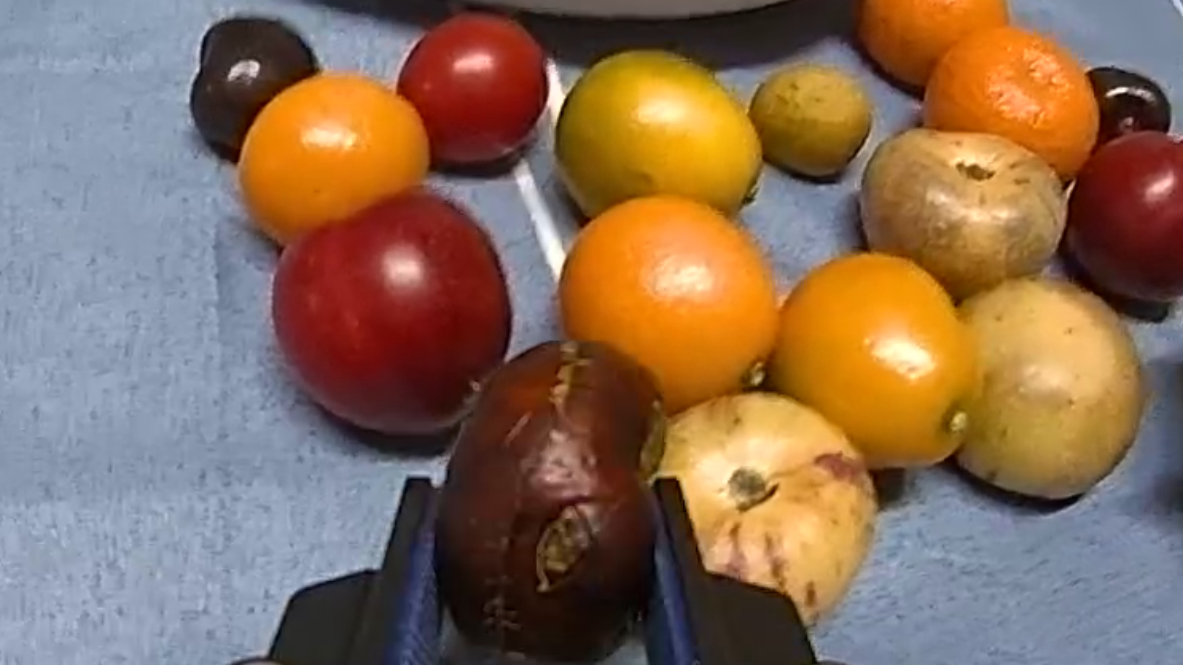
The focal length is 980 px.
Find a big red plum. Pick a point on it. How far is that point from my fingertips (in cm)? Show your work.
Where the fingertips would meet: pixel (534, 508), depth ≈ 13.1 cm
Big red plum: pixel (390, 311), depth ≈ 14.5 cm
Ahead = object depth - fingertip depth = 14.5 - 13.1 = 1.4 cm
Right of the fingertips ≈ -2.1 cm
Down from the fingertips ≈ -2.6 cm
Distance = sqrt(ahead^2 + right^2 + down^2) = sqrt(1.4^2 + (-2.1)^2 + (-2.6)^2) = 3.6 cm
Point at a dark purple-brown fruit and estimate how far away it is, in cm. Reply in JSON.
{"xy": [550, 505], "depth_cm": 9.9}
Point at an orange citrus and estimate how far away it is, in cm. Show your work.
Location: (669, 298)
Edges: (583, 228), (763, 363)
Size in pixels = sqrt((763 - 583)^2 + (363 - 228)^2) = 225 px
Actual size ≈ 3.8 cm
Distance = focal length * actual size / size in pixels = 980 * 3.8 / 225 = 16.6 cm
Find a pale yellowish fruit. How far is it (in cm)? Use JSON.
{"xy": [769, 497], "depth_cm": 13.6}
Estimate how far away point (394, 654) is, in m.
0.08
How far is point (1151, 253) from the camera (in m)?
0.20
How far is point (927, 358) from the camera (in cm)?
15.1
